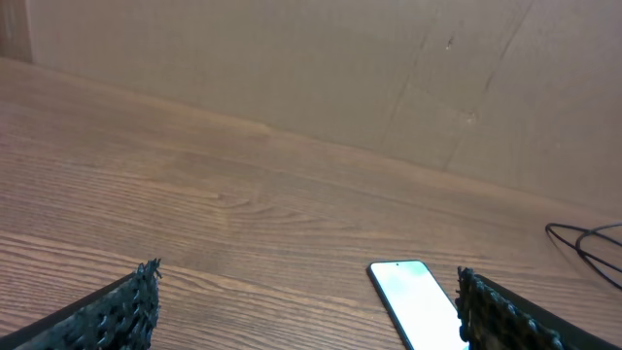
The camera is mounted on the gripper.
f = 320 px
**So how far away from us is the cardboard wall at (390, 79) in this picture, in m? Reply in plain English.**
The estimated depth of the cardboard wall at (390, 79) from the camera is 0.578m.

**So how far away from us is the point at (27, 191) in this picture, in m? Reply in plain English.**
The estimated depth of the point at (27, 191) from the camera is 0.321m.

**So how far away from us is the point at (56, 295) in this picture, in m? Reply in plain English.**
The estimated depth of the point at (56, 295) from the camera is 0.241m.

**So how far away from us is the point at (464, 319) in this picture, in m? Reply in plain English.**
The estimated depth of the point at (464, 319) from the camera is 0.093m.

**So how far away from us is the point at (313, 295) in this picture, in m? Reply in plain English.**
The estimated depth of the point at (313, 295) from the camera is 0.303m.

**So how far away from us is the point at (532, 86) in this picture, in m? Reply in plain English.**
The estimated depth of the point at (532, 86) from the camera is 0.575m.

